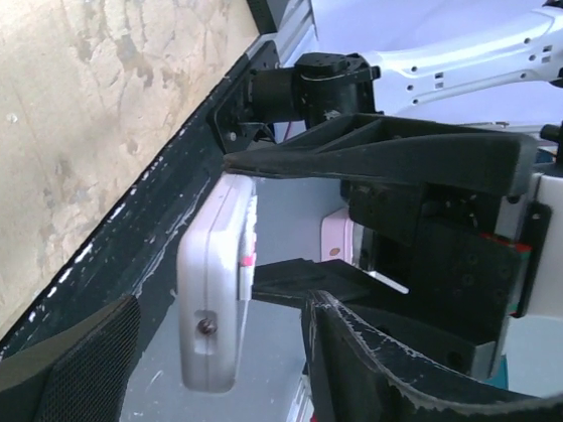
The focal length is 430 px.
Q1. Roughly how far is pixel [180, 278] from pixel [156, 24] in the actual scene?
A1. approx. 12.8 inches

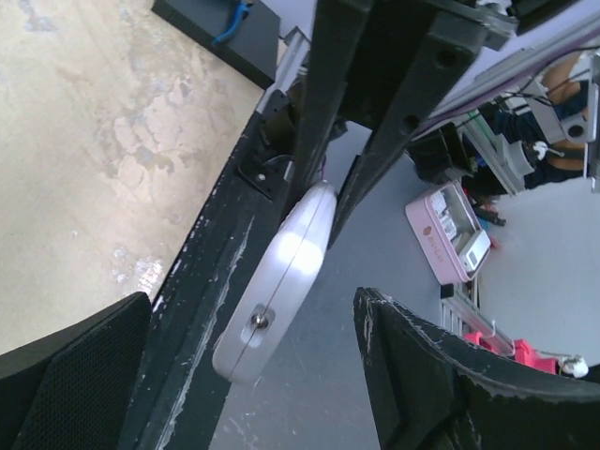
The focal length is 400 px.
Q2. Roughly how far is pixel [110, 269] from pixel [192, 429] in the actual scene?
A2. approx. 6.7 inches

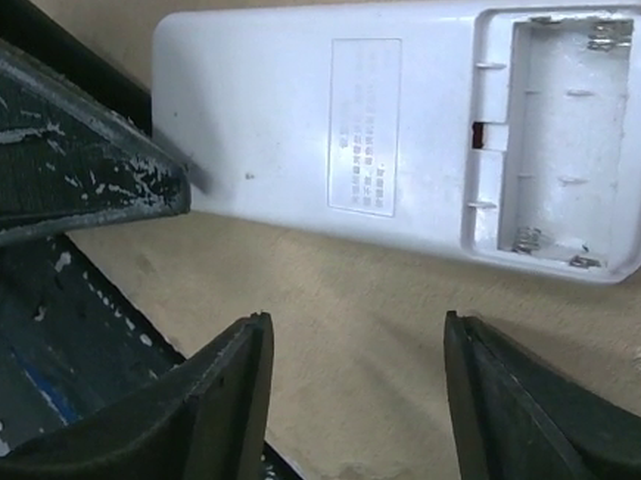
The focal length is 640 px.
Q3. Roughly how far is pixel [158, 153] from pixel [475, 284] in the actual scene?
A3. approx. 3.2 inches

